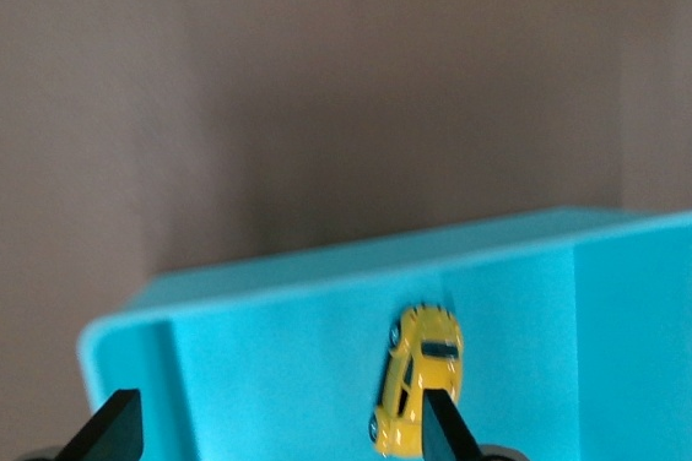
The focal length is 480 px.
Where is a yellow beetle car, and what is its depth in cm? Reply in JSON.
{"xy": [425, 339], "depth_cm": 29.5}
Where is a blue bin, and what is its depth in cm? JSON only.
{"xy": [253, 359], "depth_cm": 31.3}
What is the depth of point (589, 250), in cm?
33.1
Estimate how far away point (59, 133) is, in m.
0.273
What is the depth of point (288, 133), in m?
0.297
